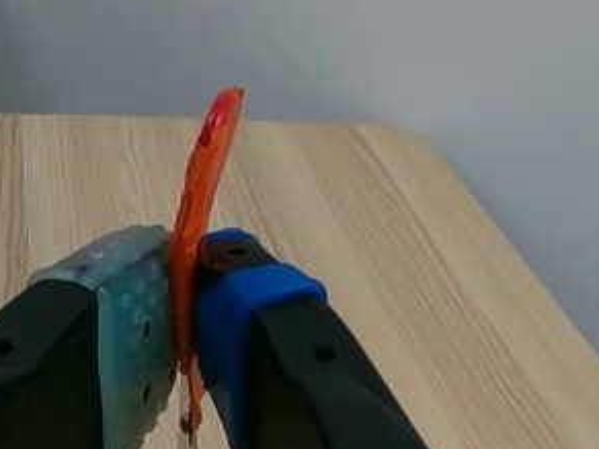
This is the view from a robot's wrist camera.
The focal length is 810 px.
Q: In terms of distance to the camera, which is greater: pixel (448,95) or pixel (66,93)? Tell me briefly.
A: Seen from the camera, of pixel (448,95) and pixel (66,93) the further one is pixel (66,93).
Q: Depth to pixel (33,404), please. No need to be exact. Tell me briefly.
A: From where the picture was taken, pixel (33,404) is about 0.08 metres away.
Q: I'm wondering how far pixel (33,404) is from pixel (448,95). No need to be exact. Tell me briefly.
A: distance from pixel (448,95) to pixel (33,404) is roughly 0.73 metres
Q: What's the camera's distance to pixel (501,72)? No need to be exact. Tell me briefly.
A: In camera coordinates, pixel (501,72) has a depth of 0.75 metres.
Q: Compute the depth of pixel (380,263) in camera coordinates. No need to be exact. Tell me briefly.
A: Pixel (380,263) lies at roughly 0.62 metres from the camera.
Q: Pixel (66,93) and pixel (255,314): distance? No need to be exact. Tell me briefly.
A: A straight line from pixel (66,93) to pixel (255,314) would be 0.87 metres long.
